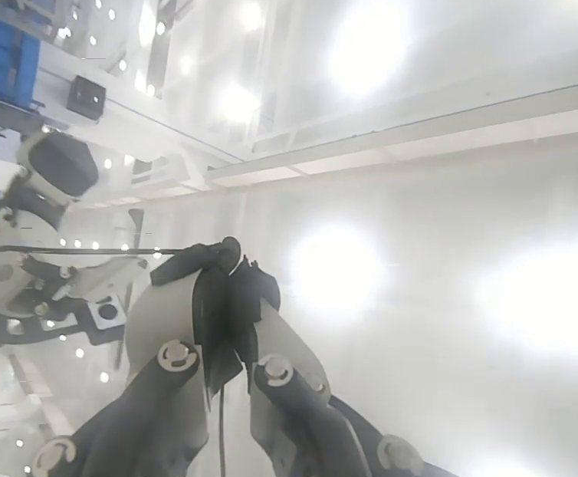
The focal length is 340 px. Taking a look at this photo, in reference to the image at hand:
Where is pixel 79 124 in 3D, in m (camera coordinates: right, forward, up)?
(-3.319, 5.154, 1.758)

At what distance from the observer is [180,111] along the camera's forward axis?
5.972 metres

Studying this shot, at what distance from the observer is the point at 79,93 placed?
4975 mm

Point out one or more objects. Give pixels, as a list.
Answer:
- zip tie (69, 251)

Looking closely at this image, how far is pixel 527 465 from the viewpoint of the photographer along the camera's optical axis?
2.632 m

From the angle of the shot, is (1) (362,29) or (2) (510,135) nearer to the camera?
(2) (510,135)

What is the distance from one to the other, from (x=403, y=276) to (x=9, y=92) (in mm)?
5692

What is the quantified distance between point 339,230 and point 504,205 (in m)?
1.567

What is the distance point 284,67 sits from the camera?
505.9cm

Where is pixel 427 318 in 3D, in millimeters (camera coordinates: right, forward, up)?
(1228, 3314, -771)

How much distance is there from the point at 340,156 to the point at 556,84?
1.744m

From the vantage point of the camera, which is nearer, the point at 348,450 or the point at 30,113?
the point at 348,450

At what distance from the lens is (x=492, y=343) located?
9.681 feet

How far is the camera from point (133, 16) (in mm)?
5606

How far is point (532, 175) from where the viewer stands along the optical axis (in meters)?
3.136

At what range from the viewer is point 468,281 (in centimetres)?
318.6

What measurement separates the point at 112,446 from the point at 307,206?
462.6cm

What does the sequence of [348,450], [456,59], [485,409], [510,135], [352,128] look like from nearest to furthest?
[348,450] → [485,409] → [510,135] → [456,59] → [352,128]
